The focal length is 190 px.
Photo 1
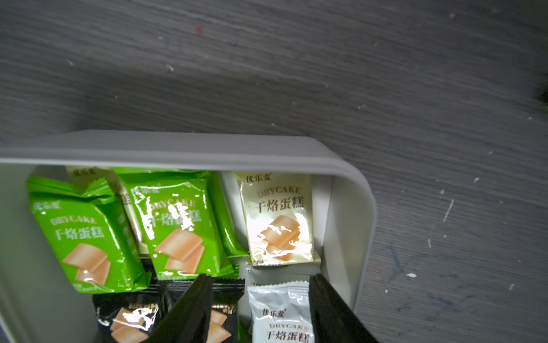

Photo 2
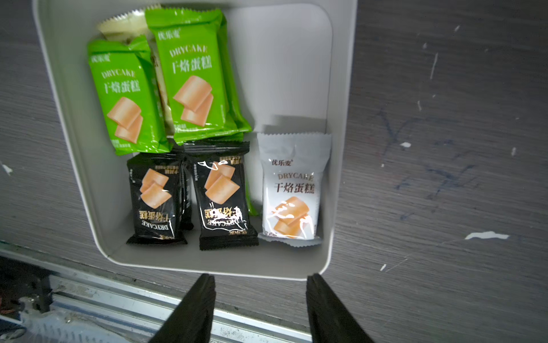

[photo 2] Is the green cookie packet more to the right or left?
Left
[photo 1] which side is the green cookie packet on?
Left
